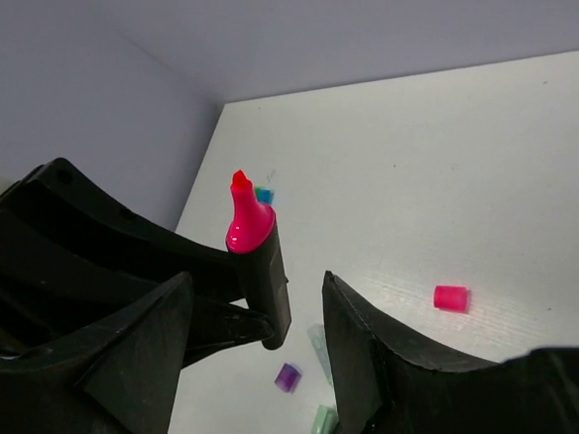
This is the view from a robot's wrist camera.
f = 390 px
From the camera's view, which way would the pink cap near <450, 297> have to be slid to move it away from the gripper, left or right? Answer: Right.
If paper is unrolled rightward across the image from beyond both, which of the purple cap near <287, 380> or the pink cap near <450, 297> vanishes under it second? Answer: The pink cap.
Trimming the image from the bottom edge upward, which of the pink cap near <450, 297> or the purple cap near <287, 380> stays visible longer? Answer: The pink cap.
